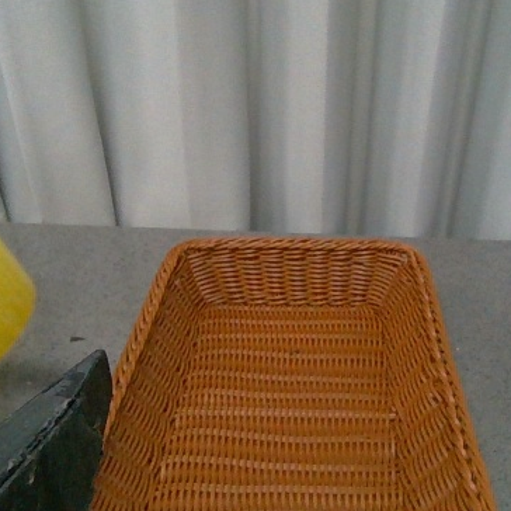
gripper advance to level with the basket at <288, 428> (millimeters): 218
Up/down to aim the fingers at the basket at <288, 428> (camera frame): down
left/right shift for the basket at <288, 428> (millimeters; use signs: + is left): +6
